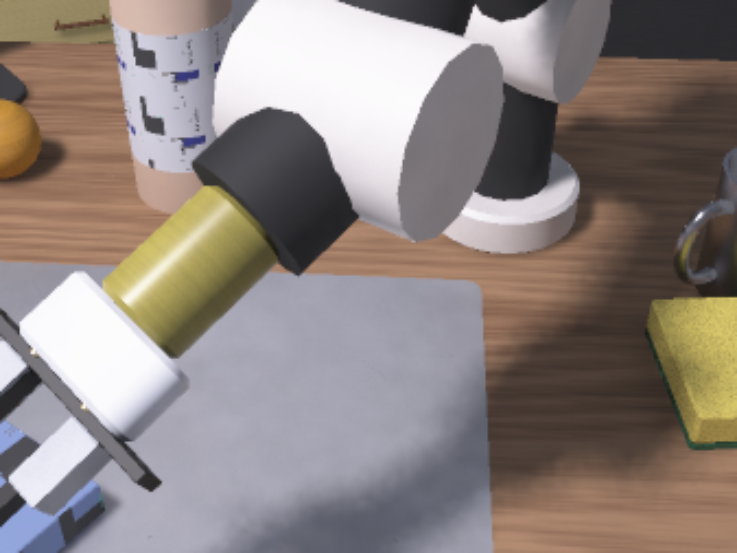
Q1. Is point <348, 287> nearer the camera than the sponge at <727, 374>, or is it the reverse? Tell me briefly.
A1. the sponge at <727, 374>

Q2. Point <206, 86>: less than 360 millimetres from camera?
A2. no

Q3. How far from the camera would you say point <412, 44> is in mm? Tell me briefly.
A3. 440 millimetres from the camera.

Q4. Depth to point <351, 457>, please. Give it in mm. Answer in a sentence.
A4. The camera is 668 millimetres from point <351, 457>.

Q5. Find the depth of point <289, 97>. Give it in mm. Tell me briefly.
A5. Roughly 449 millimetres from the viewpoint.

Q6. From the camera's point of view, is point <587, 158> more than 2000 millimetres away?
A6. no

